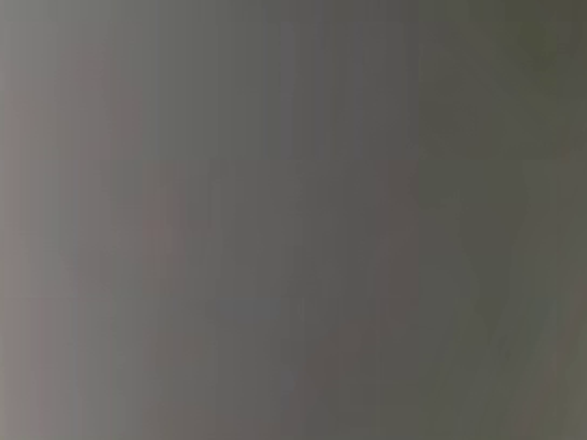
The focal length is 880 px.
The surface at x=333, y=389 is at a depth of 5.3 centimetres.
Along the camera's viewing axis, the surface at x=55, y=124 is 4.9 centimetres out.
In camera coordinates, the surface at x=221, y=300 has a depth of 5.1 centimetres.
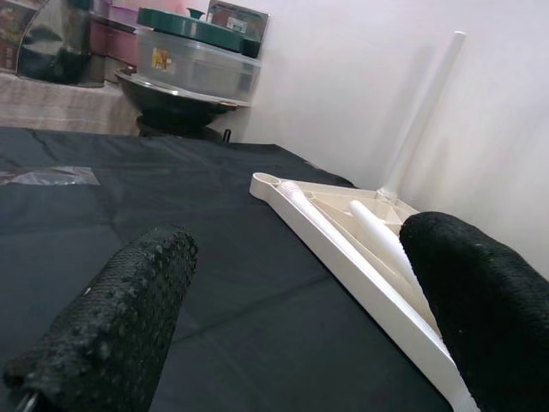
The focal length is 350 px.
The surface at x=257, y=63 is at a depth of 115.6 centimetres.
Along the camera's viewing axis, the surface at x=108, y=234 is 40.0 centimetres out.
In camera coordinates, the surface at x=16, y=62 has a depth of 99.1 centimetres.
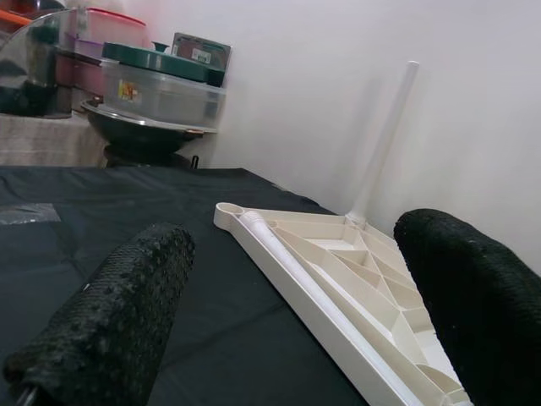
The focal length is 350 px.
The surface at x=19, y=327 is at a depth of 30.4 centimetres.
Along the camera's viewing axis, the surface at x=10, y=176 is 62.0 centimetres out.
In camera coordinates, the surface at x=212, y=144 has a depth of 123.5 centimetres.
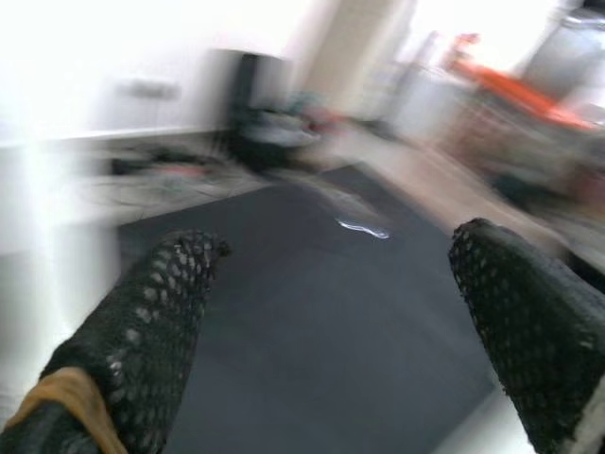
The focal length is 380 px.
The surface at x=549, y=357 is at a depth of 6.4 centimetres.
Along the camera's viewing axis, the surface at x=570, y=326 is 6.0 centimetres out.
In camera coordinates, the surface at x=567, y=406 has a depth of 6.2 centimetres.
